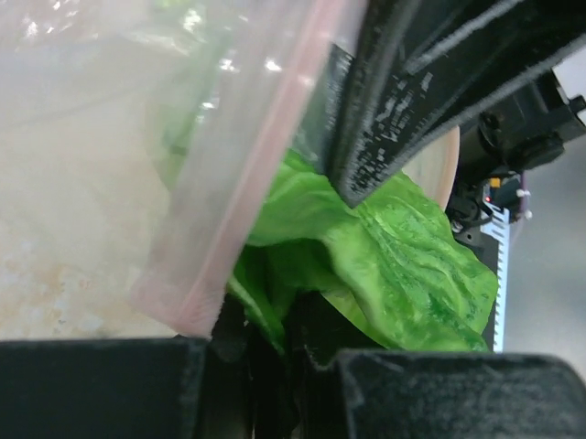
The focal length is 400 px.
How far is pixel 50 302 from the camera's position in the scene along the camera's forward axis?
0.285 metres

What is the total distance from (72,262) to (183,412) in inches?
12.03

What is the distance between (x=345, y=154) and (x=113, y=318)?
265mm

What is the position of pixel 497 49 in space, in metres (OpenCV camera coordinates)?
(0.054, -0.045, 0.106)

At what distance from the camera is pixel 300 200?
0.330 ft

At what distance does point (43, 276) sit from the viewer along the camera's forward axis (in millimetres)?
288

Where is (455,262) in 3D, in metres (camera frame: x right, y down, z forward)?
(0.053, 0.014, 0.130)

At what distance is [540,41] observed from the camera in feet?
0.340

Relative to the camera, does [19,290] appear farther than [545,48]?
Yes

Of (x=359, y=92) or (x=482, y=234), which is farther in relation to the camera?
(x=482, y=234)

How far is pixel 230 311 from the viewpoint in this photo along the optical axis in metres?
0.093

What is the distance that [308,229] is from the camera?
9.6 centimetres

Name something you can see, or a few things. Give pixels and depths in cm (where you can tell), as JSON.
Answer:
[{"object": "zipper strip", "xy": [244, 183]}, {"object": "lettuce", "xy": [381, 261], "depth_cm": 10.0}]

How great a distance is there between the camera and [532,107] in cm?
36.4

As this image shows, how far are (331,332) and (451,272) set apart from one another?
0.060m

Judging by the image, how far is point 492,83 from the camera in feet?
0.349

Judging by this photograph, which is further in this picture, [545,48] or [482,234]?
[482,234]

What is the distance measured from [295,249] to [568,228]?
21.96 inches
